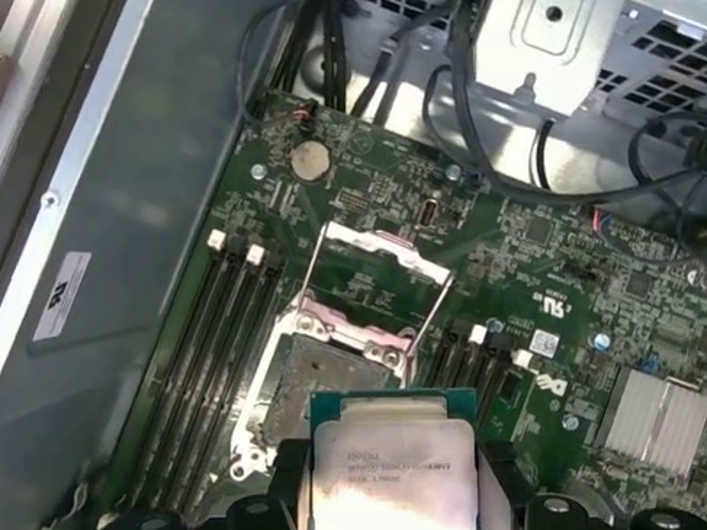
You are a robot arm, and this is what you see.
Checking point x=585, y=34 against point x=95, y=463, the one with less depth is point x=585, y=34.
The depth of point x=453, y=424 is 15.8cm.
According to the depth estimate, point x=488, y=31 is 21.5cm from the camera.
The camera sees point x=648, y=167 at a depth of 30.8cm.
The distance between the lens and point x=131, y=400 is 29.7cm.
